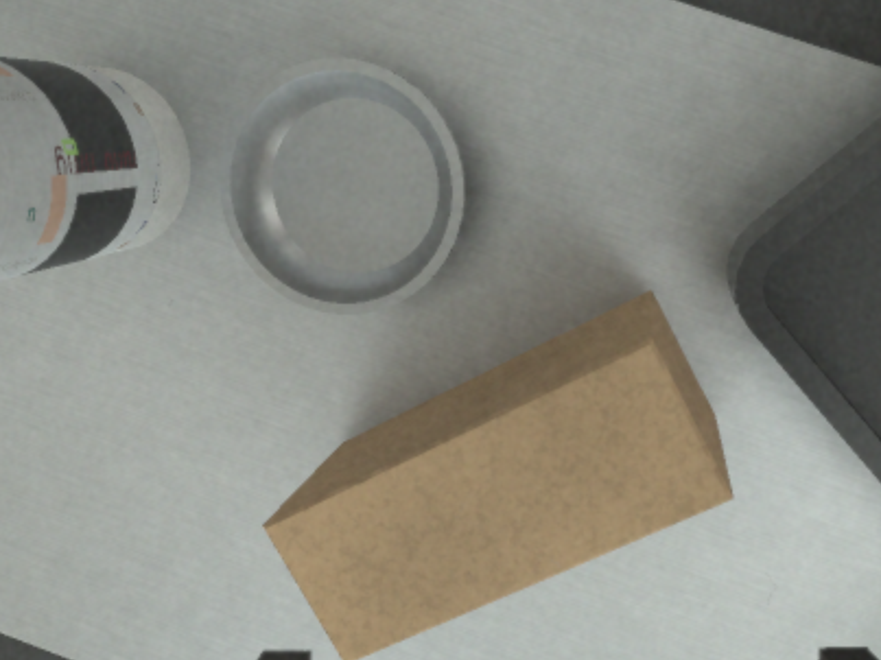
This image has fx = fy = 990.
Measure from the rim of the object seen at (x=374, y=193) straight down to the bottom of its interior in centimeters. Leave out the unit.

1.1

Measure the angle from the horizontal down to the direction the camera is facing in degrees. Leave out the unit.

73

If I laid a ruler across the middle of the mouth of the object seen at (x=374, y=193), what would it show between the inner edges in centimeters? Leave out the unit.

5.1

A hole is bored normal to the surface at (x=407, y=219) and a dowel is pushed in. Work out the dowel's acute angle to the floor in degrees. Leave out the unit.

90

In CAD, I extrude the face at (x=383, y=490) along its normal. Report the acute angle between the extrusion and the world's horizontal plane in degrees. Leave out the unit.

90

